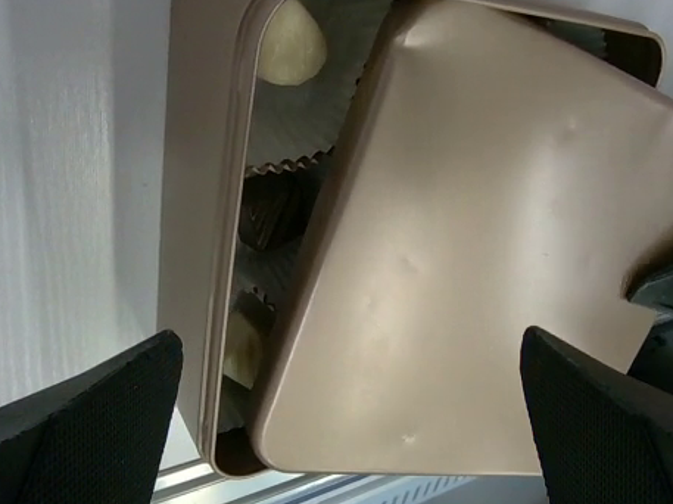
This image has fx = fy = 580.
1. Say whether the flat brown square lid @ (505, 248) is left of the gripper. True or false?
false
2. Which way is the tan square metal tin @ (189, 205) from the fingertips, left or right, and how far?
left by 5.0 cm
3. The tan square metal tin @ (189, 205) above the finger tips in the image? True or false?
true
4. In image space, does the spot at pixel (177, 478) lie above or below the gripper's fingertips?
below
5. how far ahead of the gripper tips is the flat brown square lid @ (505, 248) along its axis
6.6 cm
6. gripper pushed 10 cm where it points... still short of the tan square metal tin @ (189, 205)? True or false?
false
